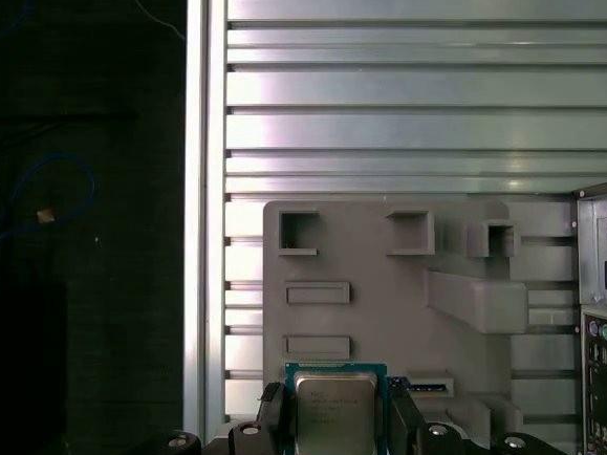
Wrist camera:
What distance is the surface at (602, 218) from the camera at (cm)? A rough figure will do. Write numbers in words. Thirty-five centimetres
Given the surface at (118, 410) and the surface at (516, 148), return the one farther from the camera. The surface at (118, 410)
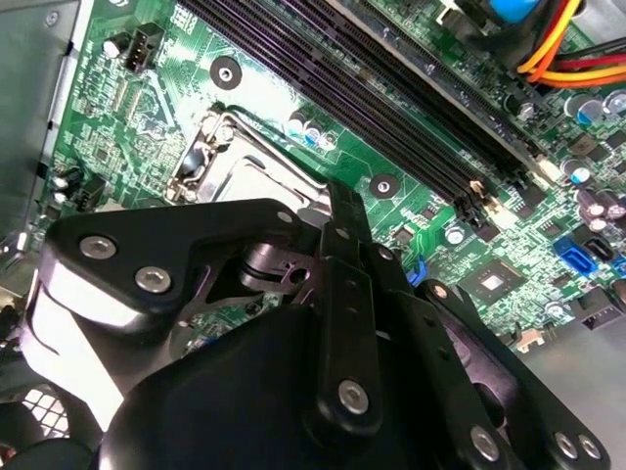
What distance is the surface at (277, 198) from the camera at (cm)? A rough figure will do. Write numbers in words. Sixteen centimetres
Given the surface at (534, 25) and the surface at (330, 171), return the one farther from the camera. The surface at (330, 171)
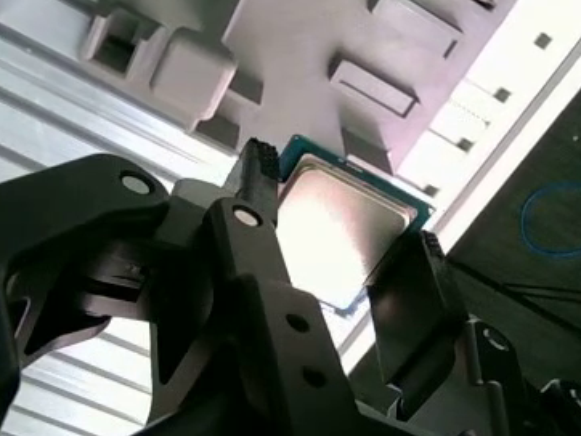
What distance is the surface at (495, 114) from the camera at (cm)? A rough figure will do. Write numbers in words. Forty-three centimetres
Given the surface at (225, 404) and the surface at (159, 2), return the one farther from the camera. The surface at (159, 2)
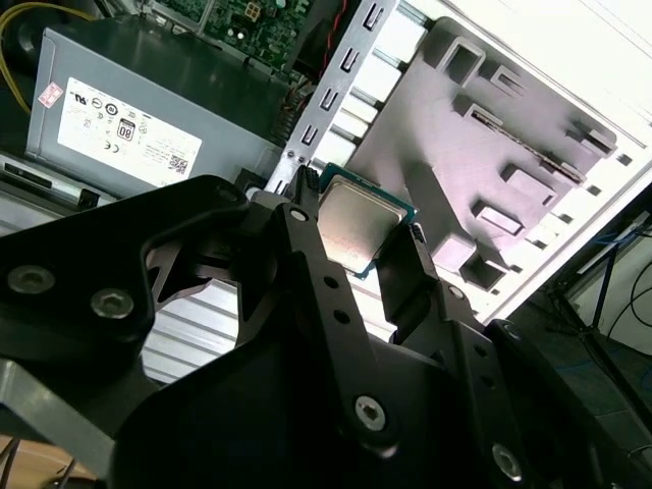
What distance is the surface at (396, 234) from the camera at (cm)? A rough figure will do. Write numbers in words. Fifteen centimetres
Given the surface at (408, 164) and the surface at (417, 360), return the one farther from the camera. The surface at (408, 164)
